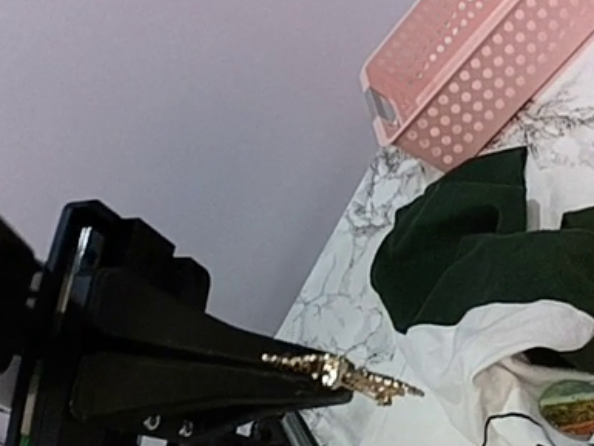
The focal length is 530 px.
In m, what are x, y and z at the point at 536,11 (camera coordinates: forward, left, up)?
(0.395, -0.201, 0.185)

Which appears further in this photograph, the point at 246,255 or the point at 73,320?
the point at 246,255

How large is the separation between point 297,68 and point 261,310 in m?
0.33

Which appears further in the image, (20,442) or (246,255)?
(246,255)

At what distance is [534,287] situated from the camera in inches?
10.95

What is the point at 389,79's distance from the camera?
0.63 meters

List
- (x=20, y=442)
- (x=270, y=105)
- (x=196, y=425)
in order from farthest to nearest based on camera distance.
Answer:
(x=270, y=105), (x=196, y=425), (x=20, y=442)

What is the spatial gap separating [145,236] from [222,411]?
69mm

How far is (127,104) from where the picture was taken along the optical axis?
62.9 cm

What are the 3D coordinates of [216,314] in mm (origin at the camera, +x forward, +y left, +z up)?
(710, 111, -124)

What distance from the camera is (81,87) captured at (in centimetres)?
60.6

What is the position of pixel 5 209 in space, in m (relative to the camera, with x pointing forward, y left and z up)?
(0.599, 0.369, 0.024)

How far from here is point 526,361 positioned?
10.26 inches

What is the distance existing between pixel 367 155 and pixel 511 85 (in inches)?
12.19

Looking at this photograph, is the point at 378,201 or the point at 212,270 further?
the point at 212,270

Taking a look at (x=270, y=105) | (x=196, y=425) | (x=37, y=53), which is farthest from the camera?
(x=270, y=105)

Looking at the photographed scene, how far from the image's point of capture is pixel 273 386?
0.456ft

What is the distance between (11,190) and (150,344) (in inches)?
22.16

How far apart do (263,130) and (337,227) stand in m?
0.16

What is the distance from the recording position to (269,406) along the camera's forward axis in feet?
0.51

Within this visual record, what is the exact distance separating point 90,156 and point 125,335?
0.54m

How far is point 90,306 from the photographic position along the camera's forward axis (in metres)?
0.15

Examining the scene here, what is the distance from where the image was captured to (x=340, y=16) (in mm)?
691
